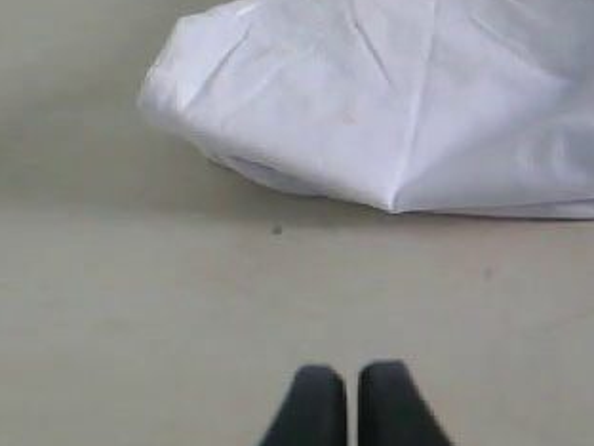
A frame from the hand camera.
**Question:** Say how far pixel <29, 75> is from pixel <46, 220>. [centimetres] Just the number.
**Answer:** 13.1

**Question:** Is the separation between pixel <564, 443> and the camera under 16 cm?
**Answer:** No.

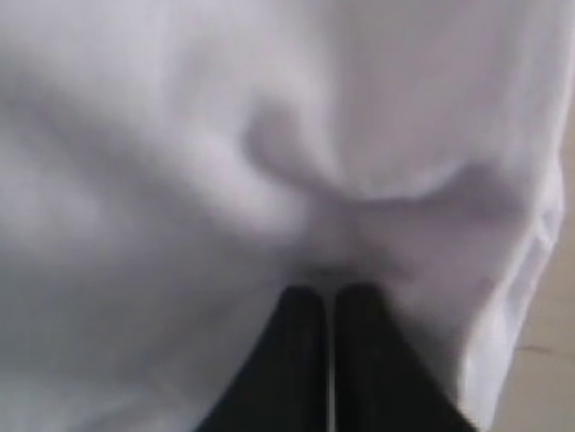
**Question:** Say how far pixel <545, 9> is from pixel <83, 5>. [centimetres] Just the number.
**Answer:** 5.8

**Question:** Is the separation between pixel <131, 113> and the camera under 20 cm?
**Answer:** Yes.

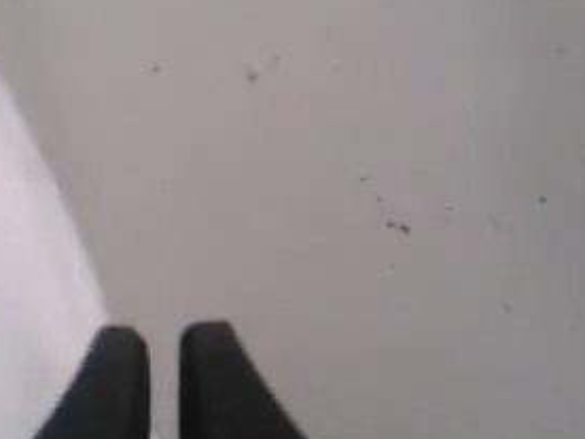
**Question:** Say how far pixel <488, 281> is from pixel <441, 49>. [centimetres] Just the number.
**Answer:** 13.5

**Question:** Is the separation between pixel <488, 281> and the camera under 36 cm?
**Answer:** No.

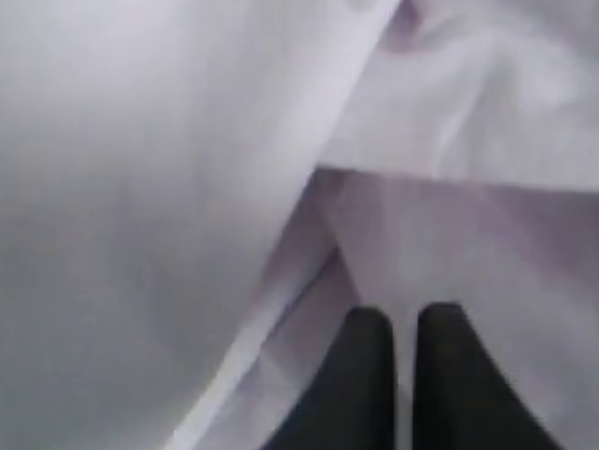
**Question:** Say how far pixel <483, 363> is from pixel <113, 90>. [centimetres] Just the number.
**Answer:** 8.0

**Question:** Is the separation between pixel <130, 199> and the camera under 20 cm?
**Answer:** Yes.

